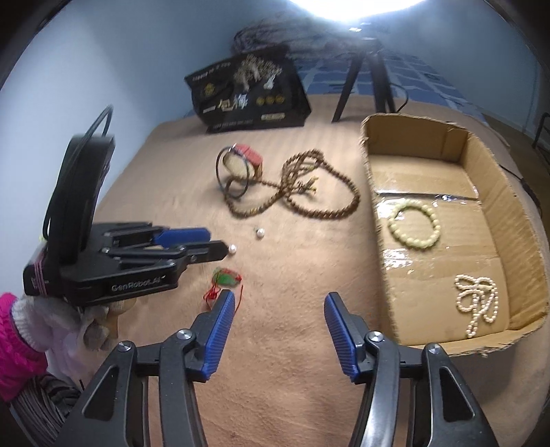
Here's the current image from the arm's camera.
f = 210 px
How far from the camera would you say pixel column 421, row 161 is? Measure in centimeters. Roughly 23.1 centimeters.
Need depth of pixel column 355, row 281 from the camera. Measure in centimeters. Around 18.1 centimeters.
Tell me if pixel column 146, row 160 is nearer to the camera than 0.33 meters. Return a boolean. False
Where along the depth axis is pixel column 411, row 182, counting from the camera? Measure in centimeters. 21.6 centimeters.
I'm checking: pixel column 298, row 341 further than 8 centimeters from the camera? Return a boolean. True
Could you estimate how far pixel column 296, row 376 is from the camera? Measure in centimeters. I'd estimate 15.1 centimeters.
